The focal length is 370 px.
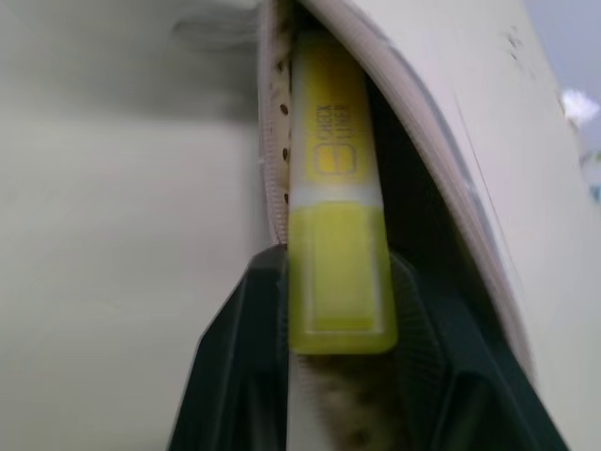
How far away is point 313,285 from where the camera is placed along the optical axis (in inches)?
3.33

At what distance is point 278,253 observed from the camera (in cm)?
8.8

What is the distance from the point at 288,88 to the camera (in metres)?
0.115

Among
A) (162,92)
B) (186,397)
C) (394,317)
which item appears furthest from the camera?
(162,92)

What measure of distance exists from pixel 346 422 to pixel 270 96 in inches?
3.66

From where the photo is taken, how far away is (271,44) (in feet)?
0.370

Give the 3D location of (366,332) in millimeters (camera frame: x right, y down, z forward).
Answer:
(15, 23, 79)

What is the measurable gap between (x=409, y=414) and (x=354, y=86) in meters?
0.090

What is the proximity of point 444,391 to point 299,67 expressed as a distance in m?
0.098

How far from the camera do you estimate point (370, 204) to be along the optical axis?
9.4cm

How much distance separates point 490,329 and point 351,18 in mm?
74

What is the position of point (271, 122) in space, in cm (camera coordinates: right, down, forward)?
(-0.7, -3.1, 11.1)

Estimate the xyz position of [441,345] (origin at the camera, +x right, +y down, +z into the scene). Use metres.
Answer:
(0.024, 0.020, 0.060)

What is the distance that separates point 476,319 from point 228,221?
0.276 feet

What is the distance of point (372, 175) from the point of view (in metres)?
0.100

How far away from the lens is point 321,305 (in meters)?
0.082

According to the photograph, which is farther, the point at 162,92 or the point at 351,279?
the point at 162,92

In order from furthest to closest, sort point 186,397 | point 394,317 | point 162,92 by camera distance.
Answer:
point 162,92
point 394,317
point 186,397

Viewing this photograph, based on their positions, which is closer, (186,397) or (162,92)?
(186,397)

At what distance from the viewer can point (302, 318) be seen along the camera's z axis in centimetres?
8.2

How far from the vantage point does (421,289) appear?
2.77 inches

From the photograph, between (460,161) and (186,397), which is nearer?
(186,397)

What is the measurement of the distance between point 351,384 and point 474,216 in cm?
5.0
